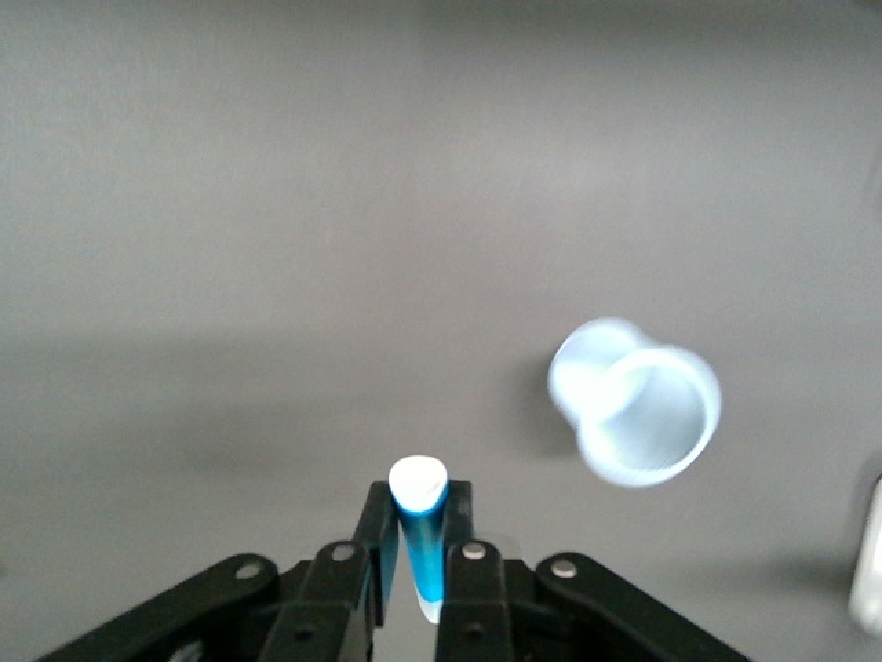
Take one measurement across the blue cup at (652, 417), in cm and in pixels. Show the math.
True size: about 12.3 cm
Edge pixels: (549, 370), (708, 443)
Size in the image = sqrt((708 - 549)^2 + (443 - 370)^2) = 175 px
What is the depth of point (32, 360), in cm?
39.5
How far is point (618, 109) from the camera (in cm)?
39.4
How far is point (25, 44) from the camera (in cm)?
35.2
